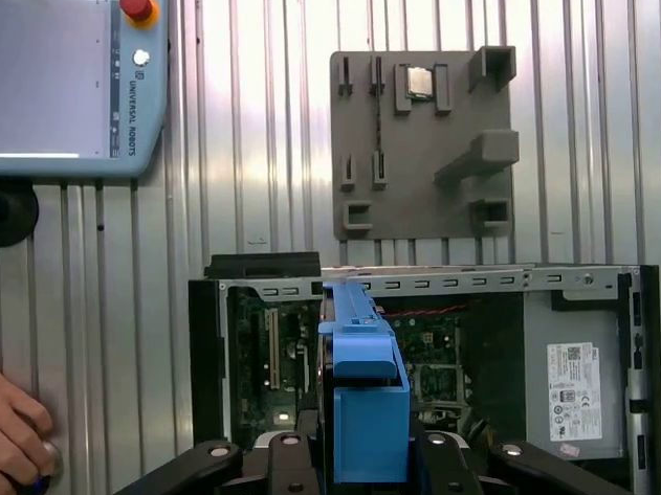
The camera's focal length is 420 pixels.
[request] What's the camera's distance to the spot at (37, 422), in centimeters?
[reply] About 43.8 cm
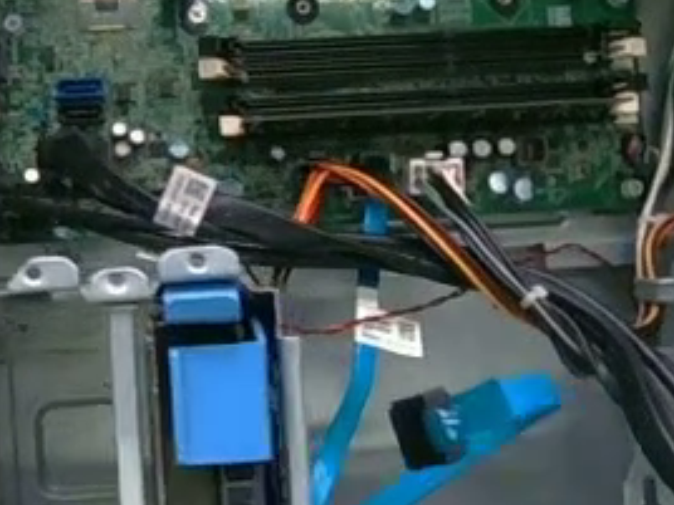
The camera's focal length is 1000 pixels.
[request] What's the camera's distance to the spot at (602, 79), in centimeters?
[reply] About 36.8 cm
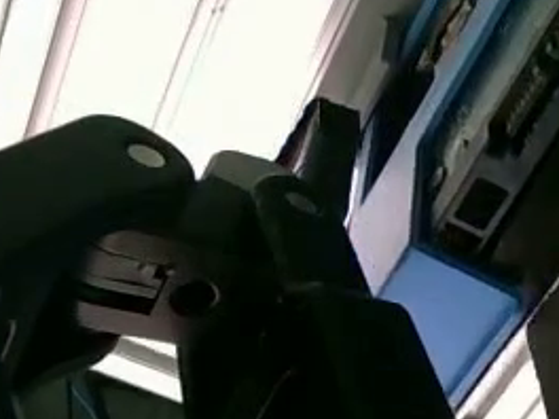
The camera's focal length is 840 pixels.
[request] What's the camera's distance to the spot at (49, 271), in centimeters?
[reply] About 8.8 cm
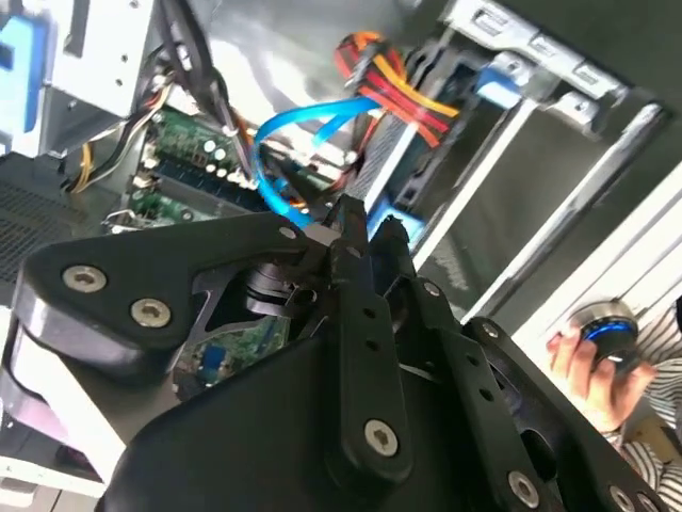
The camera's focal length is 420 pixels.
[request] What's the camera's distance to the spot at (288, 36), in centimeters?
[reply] About 30.7 cm
